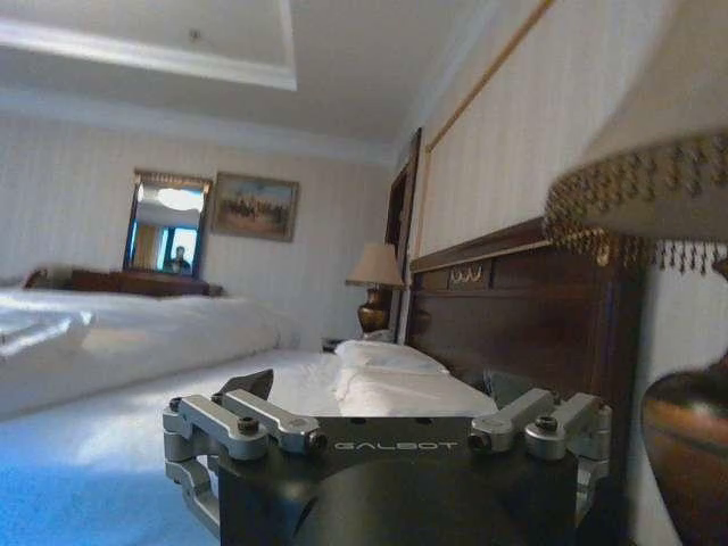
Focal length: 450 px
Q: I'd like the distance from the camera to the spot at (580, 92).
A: 1173 mm
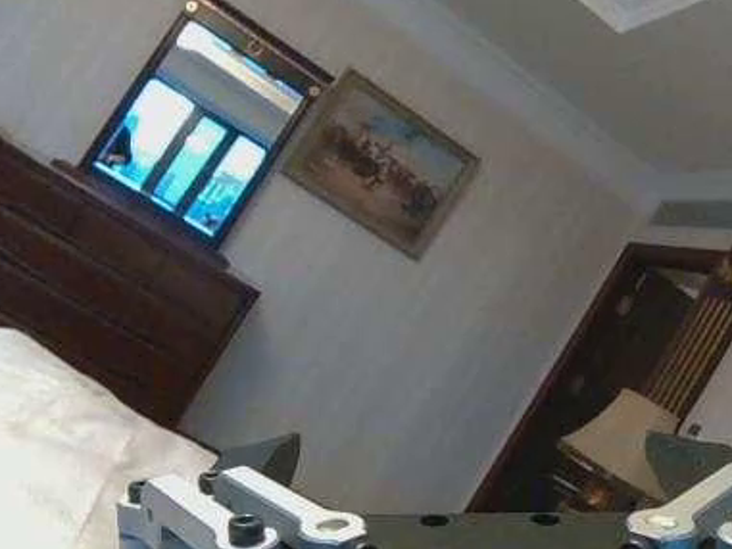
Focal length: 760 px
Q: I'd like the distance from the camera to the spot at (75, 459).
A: 1230 mm
